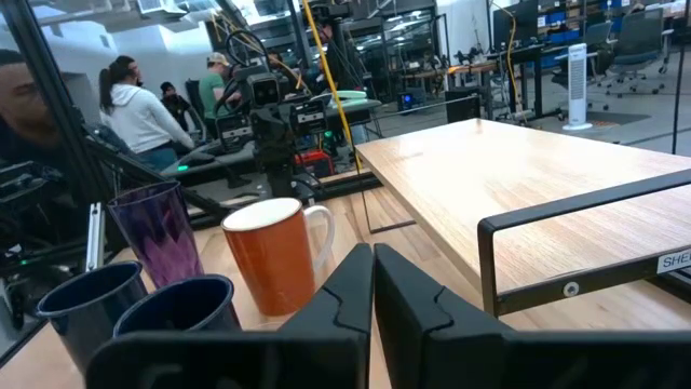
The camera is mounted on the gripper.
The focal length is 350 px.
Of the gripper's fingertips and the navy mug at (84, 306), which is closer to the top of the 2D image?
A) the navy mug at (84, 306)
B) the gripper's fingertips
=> B) the gripper's fingertips
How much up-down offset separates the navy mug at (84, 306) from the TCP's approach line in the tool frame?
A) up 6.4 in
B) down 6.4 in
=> B) down 6.4 in
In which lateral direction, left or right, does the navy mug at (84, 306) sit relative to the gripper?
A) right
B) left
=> B) left
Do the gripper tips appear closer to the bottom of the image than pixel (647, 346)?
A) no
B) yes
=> A) no
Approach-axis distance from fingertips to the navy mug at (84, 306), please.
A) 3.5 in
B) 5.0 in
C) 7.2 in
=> C) 7.2 in
